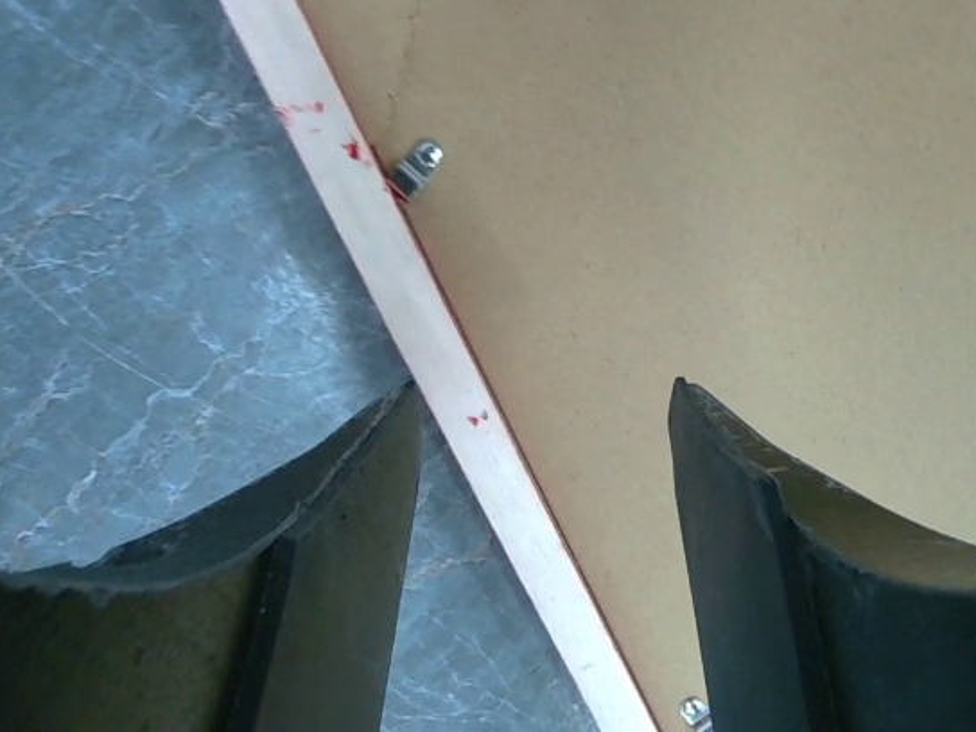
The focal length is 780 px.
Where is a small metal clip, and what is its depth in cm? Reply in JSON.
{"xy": [413, 171], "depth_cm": 19.7}
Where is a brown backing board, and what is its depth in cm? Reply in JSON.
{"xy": [874, 171], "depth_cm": 21.7}
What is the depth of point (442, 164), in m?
0.199
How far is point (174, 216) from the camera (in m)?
0.198
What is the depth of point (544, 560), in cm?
22.5
